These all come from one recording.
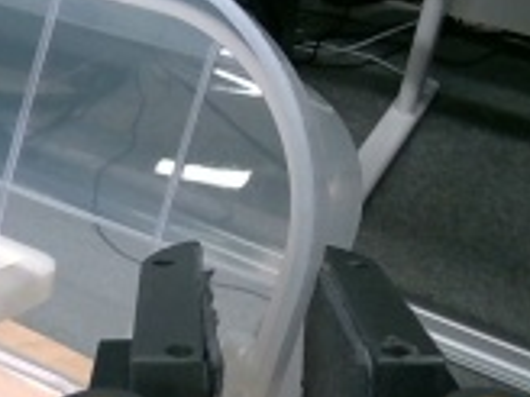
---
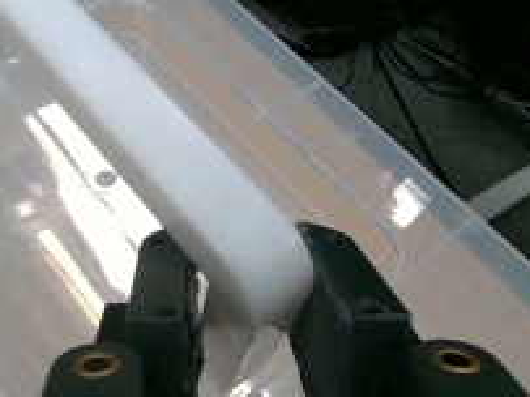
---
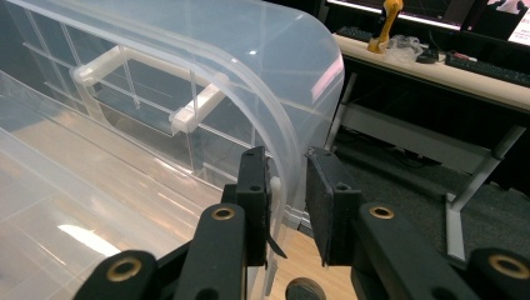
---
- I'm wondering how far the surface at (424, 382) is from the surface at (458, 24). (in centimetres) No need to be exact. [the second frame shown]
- 203 centimeters.
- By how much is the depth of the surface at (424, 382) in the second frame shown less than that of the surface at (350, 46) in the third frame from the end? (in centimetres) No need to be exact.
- 168 centimeters.
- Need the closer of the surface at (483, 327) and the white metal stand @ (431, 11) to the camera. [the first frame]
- The surface at (483, 327).
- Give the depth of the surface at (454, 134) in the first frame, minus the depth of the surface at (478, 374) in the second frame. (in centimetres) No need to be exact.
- 149 centimeters.
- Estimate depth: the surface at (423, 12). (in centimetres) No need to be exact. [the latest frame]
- 115 centimeters.
